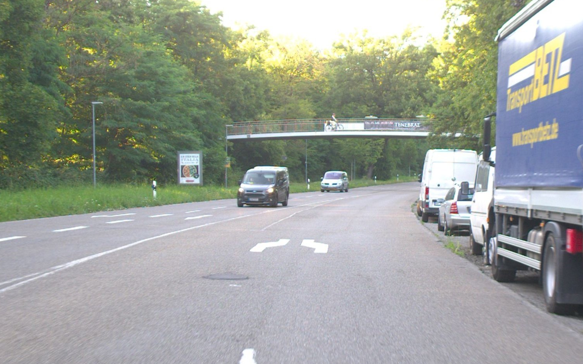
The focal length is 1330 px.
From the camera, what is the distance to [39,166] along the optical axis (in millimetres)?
67069

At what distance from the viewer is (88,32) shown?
7922cm

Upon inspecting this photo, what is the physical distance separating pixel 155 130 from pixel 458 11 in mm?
19091

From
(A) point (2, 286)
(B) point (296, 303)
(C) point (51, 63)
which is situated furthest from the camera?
(C) point (51, 63)

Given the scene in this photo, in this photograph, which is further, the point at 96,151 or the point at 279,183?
the point at 96,151

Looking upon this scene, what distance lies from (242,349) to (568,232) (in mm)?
5136

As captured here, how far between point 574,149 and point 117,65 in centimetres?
6072

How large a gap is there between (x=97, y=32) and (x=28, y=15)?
735 inches

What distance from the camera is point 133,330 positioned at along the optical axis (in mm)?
12660

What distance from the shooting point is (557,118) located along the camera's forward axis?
15969mm

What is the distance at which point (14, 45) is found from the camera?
206ft

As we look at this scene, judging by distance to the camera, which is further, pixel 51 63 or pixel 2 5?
pixel 51 63

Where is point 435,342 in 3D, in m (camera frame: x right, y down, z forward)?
(1.33, 1.47, 12.23)

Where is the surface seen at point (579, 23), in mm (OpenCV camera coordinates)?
(3224, -1760, 14884)

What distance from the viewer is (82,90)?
73933 millimetres

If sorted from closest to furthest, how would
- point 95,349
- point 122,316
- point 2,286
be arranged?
point 95,349, point 122,316, point 2,286

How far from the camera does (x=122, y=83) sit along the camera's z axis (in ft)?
260

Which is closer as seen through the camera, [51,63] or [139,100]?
[51,63]

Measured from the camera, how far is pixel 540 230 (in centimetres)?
1922

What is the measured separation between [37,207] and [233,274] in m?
22.9

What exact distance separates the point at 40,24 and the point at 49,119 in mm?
4425

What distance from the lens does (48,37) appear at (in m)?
62.1

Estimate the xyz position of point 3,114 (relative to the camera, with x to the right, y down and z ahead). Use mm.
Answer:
(-13026, -3029, 60506)
